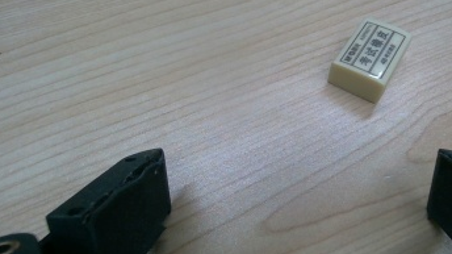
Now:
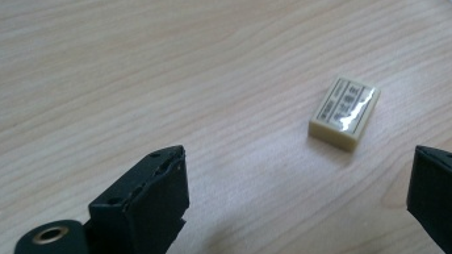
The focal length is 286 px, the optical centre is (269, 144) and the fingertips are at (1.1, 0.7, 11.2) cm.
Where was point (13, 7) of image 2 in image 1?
out of view
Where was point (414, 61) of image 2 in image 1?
[447, 14]
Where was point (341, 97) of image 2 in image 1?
[368, 41]
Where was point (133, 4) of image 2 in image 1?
out of view
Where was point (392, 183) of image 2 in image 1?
[419, 137]
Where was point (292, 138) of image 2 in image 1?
[310, 84]
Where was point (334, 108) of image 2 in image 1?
[360, 51]
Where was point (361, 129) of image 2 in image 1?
[388, 78]
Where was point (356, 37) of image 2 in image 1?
out of view
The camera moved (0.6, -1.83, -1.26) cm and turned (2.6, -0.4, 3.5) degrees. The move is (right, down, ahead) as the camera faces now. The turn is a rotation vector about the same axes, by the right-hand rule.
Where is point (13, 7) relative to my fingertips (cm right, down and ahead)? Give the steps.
Same point in image 1: out of view, so can't triangulate
Estimated depth: about 19.6 cm
Right of the camera: about -17.7 cm
Down from the camera: about -9.5 cm
Offset = (right, down, depth) - fingertips = (-17.7, -9.5, 19.6) - (1.1, 0.7, 11.2) = (-18.8, -10.2, 8.4) cm
If I closed now, would that point be between the fingertips? no
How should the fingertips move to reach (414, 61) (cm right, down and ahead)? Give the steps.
Same point in image 1: (447, 14)
Lens distortion: small
With the camera's turn undone = (447, 14) rotated by (-2.6, 0.4, -3.5) degrees = (438, 18)
Shift in y = 18 - 61 = -43 px
Pixels from centre = 18 - 144 = -126 px
Depth = (focal length * move down - pixels from centre * move ahead) / shift = (286 * (-1.83) - (-126) * (-1.26)) / (-43) = (-523.38 - 158.76) / (-43) = -682.14 / (-43) = 15.9 cm
Right of the camera: about 8.2 cm
Down from the camera: about -4.7 cm
Offset = (right, down, depth) - fingertips = (8.2, -4.7, 15.9) - (1.1, 0.7, 11.2) = (7.1, -5.4, 4.7) cm
If I closed now, would that point be between the fingertips? no
